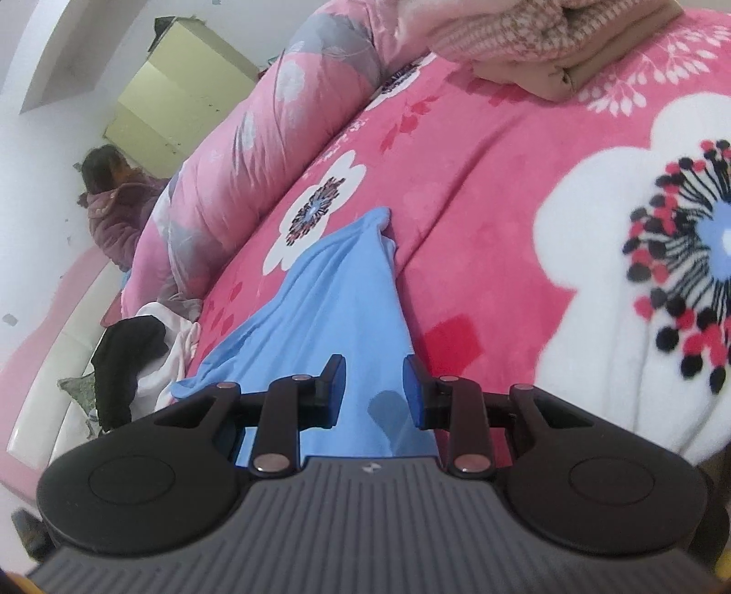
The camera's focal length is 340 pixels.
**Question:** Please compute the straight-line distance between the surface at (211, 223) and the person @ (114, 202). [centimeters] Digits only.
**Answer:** 57.9

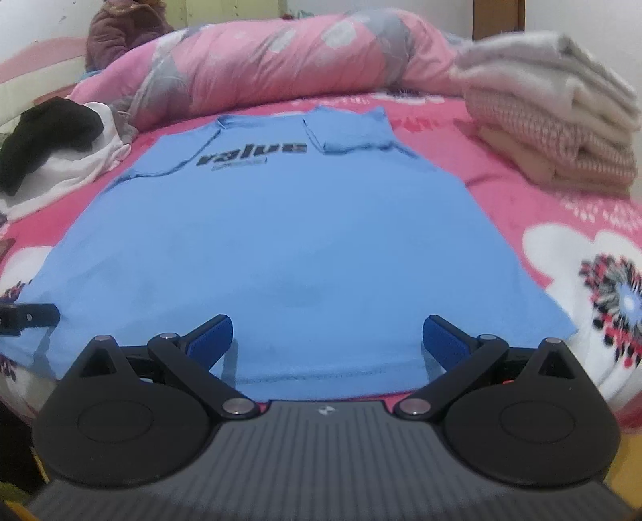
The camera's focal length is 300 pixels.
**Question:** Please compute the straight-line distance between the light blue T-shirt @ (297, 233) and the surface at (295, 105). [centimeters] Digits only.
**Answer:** 56.0

